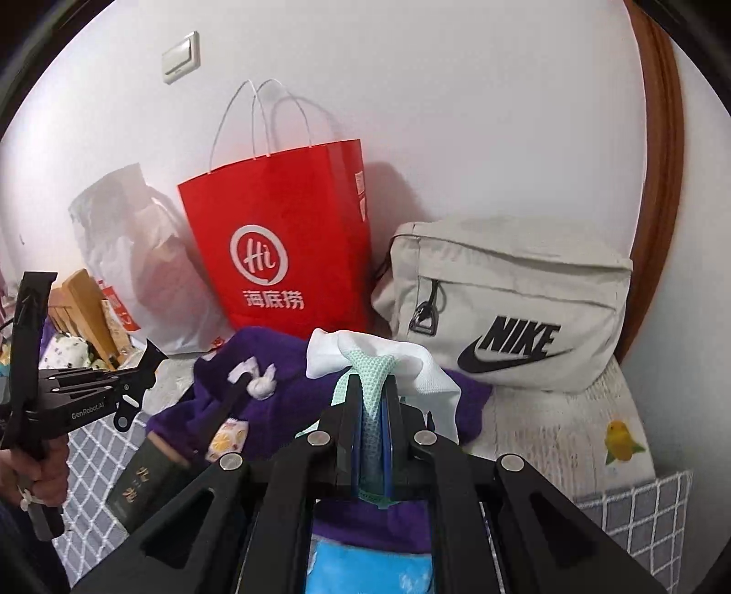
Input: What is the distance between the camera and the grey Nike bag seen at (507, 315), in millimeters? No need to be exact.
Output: 279 mm, roughly.
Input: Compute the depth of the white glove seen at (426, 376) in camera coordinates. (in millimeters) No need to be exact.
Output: That's 127 mm.
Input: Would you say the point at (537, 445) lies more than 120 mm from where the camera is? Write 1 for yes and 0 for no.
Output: 1
